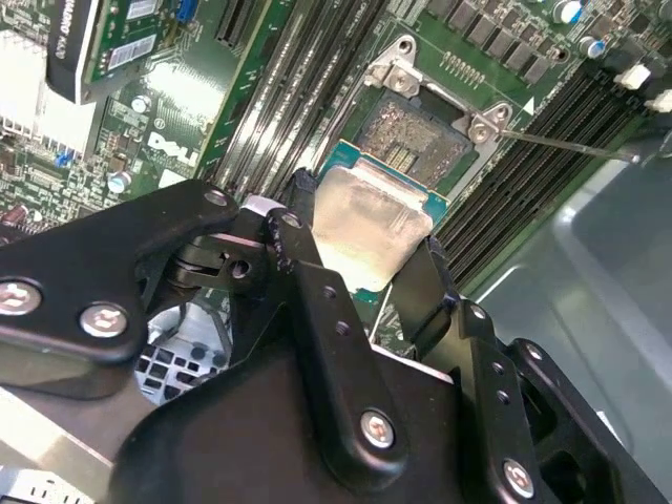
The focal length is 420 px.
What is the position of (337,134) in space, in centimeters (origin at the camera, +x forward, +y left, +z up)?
(20.0, -0.2, 5.5)

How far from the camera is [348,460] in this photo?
5.7 centimetres

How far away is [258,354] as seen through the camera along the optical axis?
0.245 ft

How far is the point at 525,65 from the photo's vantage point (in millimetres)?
181

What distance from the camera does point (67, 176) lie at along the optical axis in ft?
0.712

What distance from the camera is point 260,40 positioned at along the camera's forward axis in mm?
155

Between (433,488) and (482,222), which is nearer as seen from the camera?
(433,488)

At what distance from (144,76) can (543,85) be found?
0.181 meters

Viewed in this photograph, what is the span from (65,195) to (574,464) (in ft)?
0.823

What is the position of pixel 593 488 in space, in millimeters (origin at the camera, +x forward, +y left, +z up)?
(82, -52, -48)

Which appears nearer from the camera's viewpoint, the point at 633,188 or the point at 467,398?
the point at 467,398

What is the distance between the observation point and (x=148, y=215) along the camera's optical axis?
8.7cm

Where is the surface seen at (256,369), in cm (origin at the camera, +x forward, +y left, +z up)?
(7.0, 1.3, -2.0)

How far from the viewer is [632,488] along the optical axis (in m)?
0.080

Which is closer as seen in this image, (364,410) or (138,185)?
(364,410)

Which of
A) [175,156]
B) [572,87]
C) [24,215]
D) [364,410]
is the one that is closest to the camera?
[364,410]

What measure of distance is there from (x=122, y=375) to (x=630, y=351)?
18.0 centimetres

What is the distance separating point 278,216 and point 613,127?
17.5cm

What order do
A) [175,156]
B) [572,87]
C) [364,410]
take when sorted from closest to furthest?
[364,410], [572,87], [175,156]

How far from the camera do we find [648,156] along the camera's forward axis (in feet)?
0.640

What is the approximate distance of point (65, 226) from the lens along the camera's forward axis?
0.073 meters

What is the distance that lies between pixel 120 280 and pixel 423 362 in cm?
8.1

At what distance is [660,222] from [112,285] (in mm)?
207
